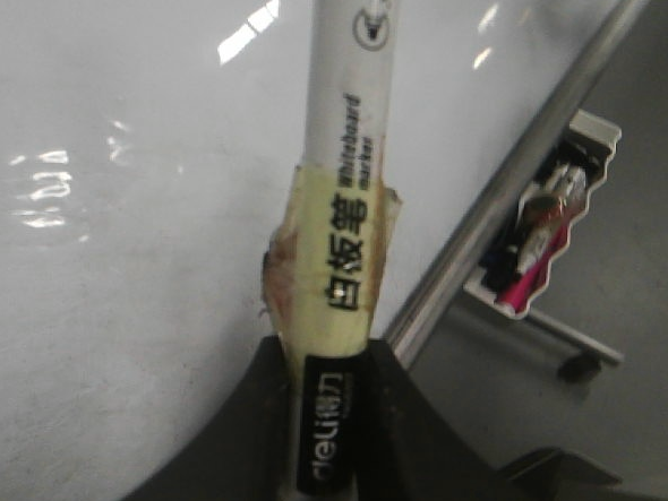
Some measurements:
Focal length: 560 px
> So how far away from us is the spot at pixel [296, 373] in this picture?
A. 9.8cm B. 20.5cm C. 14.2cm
A.
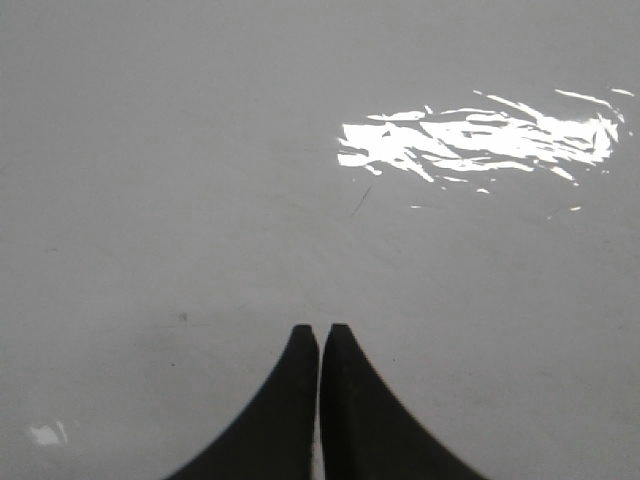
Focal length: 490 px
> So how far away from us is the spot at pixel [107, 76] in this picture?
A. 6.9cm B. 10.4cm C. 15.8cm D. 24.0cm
D.
